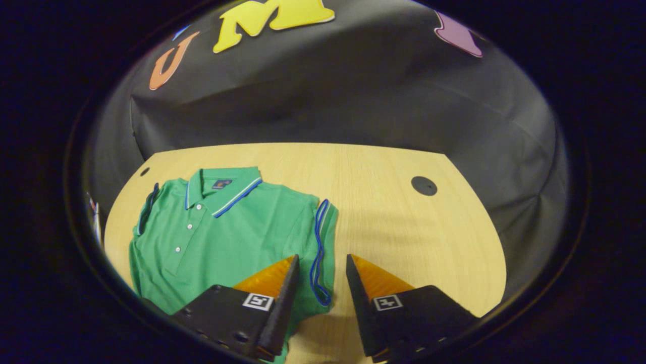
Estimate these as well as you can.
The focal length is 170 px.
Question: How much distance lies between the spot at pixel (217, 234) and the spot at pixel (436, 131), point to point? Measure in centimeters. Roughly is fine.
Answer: 50

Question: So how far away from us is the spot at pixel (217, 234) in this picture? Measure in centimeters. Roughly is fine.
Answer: 17

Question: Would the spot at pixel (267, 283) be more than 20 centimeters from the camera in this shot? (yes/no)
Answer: no

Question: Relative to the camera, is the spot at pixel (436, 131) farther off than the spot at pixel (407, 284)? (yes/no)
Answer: yes

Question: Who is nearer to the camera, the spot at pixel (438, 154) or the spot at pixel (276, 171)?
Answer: spot at pixel (276, 171)

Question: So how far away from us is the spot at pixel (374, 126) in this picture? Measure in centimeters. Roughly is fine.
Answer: 34

